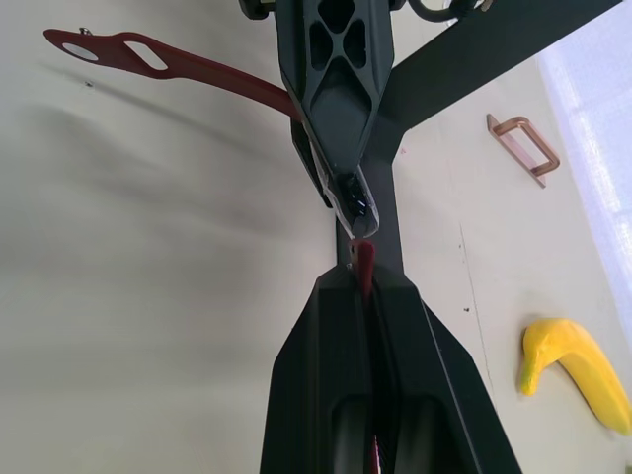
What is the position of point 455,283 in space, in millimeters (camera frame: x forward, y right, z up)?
(297, 108, -38)

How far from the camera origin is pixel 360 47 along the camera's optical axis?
0.094m

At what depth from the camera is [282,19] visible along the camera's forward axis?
0.300 ft

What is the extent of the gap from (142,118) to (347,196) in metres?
0.128

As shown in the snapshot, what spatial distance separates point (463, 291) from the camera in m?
0.301

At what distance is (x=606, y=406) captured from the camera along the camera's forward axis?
370mm

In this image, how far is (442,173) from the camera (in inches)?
13.25

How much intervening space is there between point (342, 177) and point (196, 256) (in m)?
0.102

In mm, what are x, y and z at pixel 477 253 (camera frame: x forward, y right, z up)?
(336, 142, -16)

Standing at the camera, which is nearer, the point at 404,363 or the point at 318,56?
the point at 404,363

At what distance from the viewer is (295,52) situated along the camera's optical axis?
9.1 cm

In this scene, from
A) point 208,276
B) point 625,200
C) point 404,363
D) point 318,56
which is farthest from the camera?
point 625,200

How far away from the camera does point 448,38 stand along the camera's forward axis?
0.207 m

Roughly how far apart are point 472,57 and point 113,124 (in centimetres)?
19.2

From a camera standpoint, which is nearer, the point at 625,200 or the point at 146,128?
the point at 146,128

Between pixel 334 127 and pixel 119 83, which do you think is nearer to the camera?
pixel 334 127

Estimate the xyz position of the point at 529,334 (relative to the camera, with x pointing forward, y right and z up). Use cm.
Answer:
(33.0, 18.5, -8.6)

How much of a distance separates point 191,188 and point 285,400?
140 mm

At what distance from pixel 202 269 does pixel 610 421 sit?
0.435 meters

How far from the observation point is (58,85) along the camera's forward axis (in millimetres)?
157

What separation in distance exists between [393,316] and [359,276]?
0.041 ft

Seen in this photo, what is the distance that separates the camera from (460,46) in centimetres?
21.1

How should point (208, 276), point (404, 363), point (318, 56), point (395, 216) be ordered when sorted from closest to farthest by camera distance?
1. point (404, 363)
2. point (318, 56)
3. point (208, 276)
4. point (395, 216)
